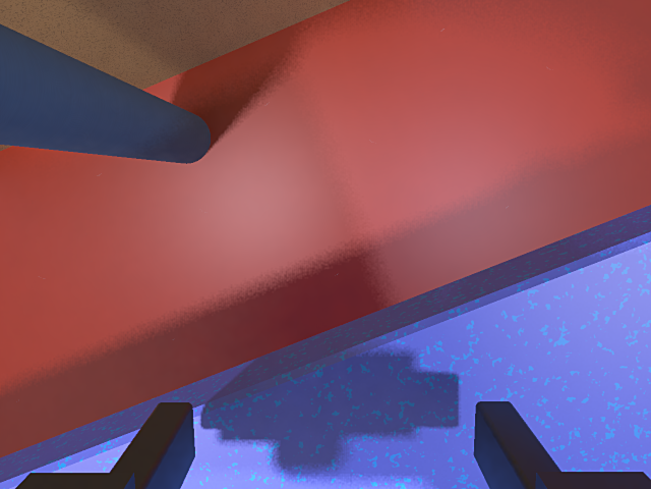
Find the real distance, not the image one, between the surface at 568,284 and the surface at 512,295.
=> 0.015 meters
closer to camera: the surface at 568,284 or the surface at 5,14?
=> the surface at 568,284
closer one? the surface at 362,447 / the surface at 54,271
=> the surface at 362,447
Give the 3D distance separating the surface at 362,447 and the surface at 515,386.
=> 0.047 meters
